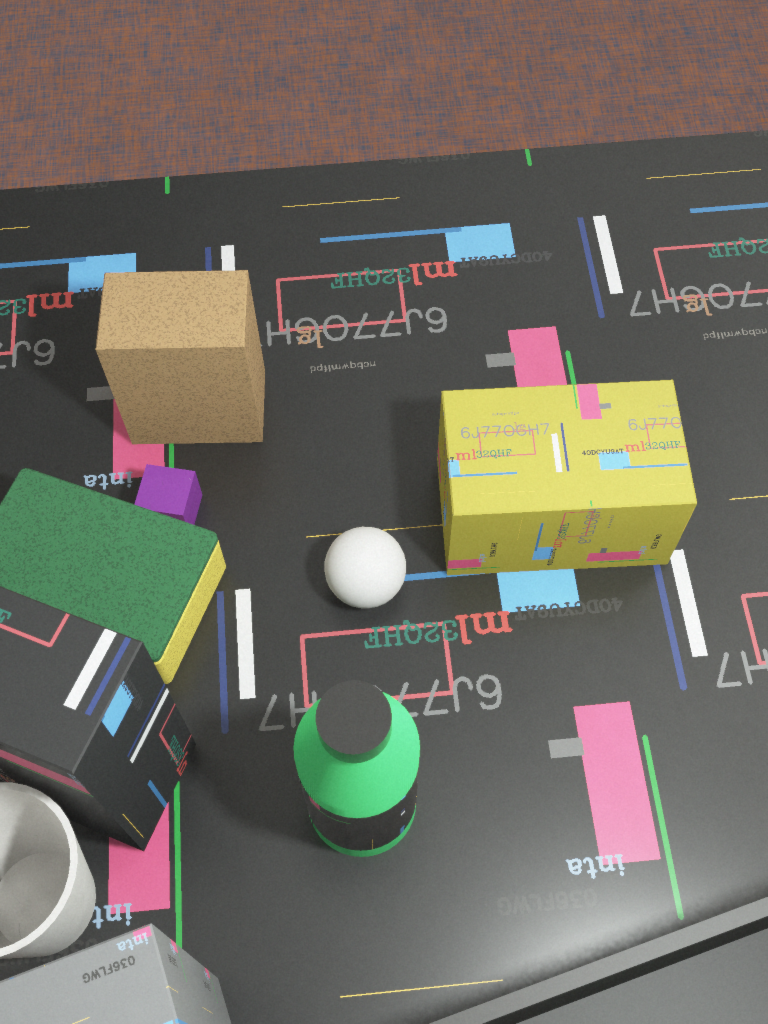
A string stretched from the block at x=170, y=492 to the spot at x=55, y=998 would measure 30 centimeters.
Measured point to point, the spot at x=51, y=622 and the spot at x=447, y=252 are 38 centimeters apart.
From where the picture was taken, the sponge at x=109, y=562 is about 61 centimeters away.
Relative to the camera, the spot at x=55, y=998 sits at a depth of 39 centimeters.
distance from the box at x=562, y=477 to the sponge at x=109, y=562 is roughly 23 centimeters
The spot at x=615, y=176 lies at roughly 77 centimeters from the camera.
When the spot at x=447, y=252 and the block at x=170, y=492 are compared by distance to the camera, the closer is the block at x=170, y=492.
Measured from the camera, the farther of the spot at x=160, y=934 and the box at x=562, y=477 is the box at x=562, y=477.
